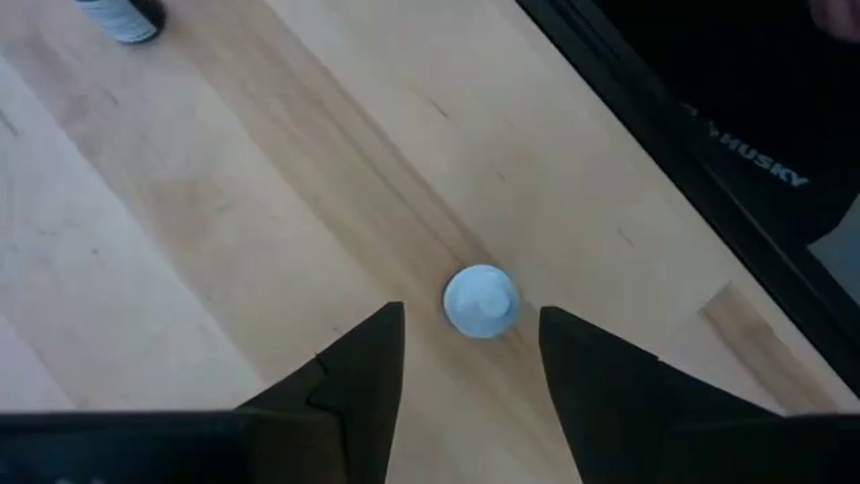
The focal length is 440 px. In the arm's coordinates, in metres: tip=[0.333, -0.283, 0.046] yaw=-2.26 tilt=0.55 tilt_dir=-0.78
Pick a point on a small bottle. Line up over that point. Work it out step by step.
Small bottle: pixel (124, 26)
Going straight down, the gripper lands at: (473, 322)
Offset right in the image: about -0.102 m
Offset up in the image: about 0.088 m
Image right, in the arm's axes = (cos(yaw), sin(yaw)) = (cos(-2.26), sin(-2.26)) = (-0.636, -0.772)
Image up, in the arm's axes = (-sin(yaw), cos(yaw)) = (0.772, -0.636)
Move = offset right * image right + offset up * image up = -0.102 * (-0.636, -0.772) + 0.088 * (0.772, -0.636) = (0.133, 0.023) m
Goal = tip + move = (0.333, -0.283) + (0.133, 0.023) = (0.466, -0.260) m
Length of the move = sqrt(0.133^2 + 0.023^2) = 0.135 m
Lined up before moving (within 0.02 m)? 0.135 >= 0.02, so no
